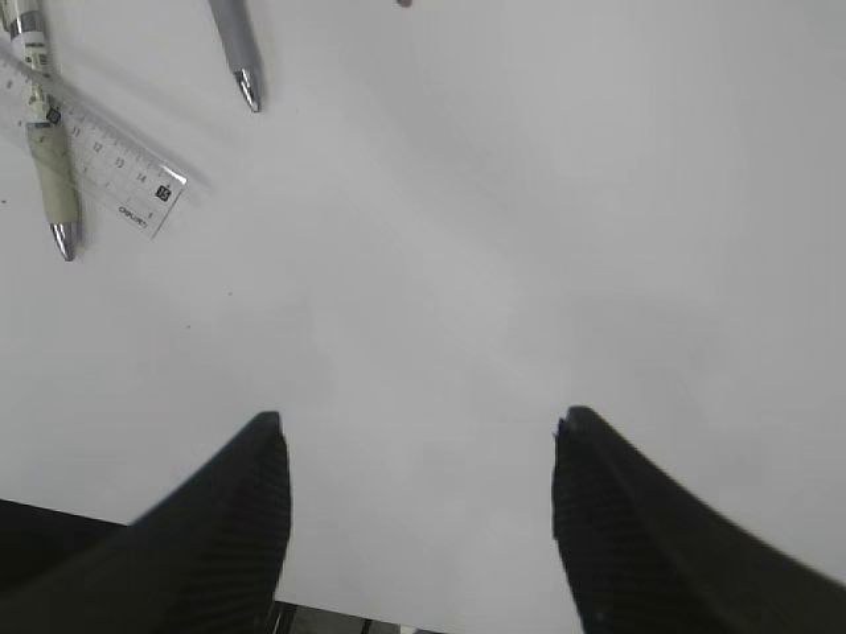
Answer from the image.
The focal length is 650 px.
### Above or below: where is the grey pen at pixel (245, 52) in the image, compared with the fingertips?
In the image, the grey pen at pixel (245, 52) is above the fingertips.

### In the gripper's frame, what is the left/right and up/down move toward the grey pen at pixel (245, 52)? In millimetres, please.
It's 63 mm left and 53 mm up in the gripper's frame.

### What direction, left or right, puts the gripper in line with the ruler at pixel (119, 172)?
From what I can see, left.

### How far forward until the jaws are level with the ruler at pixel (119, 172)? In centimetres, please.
It's 15.3 cm.

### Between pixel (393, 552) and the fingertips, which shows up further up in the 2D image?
The fingertips are further up in the 2D image.

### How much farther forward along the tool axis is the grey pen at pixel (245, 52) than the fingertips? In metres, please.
0.168 m forward.

